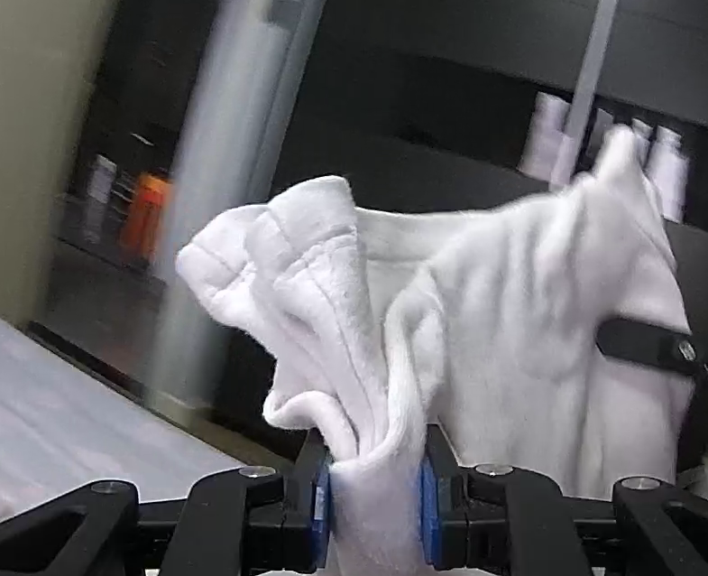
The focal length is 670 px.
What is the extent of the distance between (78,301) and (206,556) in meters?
3.16

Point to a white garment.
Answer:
(502,311)

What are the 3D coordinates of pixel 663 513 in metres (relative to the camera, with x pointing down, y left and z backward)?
(0.032, -0.044, -0.085)

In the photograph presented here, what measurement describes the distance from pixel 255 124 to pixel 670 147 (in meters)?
1.15

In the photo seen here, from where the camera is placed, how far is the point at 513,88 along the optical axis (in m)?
1.66

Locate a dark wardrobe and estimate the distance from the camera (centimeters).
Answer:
(692,41), 145.5 centimeters

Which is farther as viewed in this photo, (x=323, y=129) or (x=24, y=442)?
(x=323, y=129)

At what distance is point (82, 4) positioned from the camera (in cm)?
209.4

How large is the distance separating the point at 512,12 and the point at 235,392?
1414 mm

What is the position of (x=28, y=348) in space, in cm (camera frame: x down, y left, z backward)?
(11.0, 58.5, -110.1)

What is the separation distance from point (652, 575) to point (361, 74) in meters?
1.88

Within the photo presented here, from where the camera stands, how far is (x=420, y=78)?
176.6 cm

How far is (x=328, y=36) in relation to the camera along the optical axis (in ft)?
6.16

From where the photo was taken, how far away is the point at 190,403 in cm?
213.1

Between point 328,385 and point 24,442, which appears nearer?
point 328,385

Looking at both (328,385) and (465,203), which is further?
(465,203)

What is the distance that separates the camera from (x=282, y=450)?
2.06 metres

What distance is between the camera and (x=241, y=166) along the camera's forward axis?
6.345 ft

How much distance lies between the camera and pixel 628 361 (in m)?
0.21

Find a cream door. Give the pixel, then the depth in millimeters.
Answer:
(15,41), 1885 millimeters
